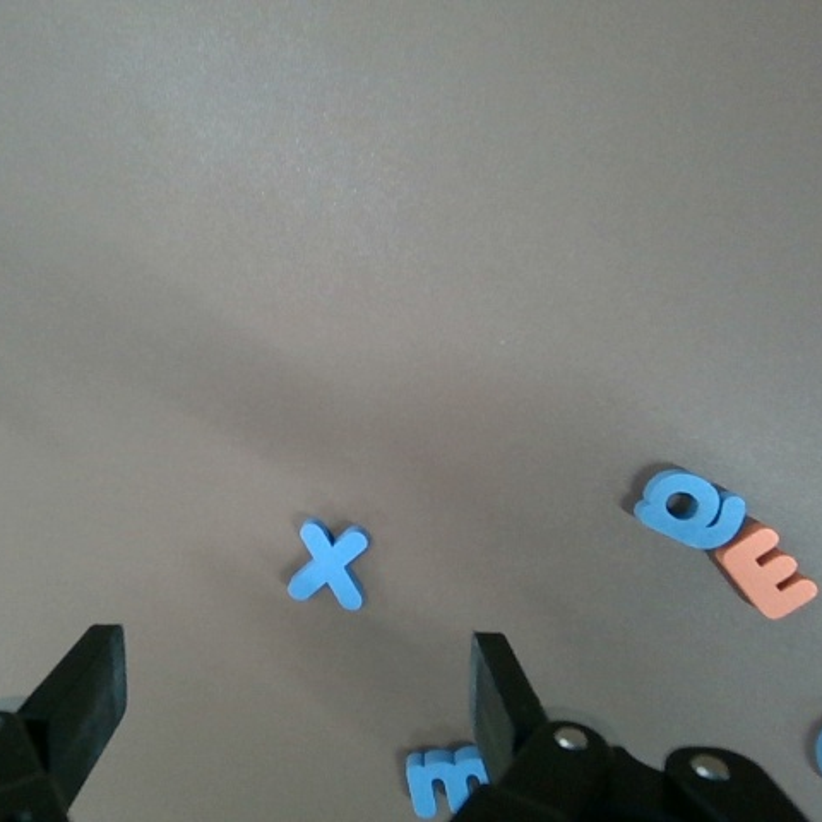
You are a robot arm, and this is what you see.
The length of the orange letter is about 3 cm.
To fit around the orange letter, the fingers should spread 2 cm.
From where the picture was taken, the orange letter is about 23 cm away.
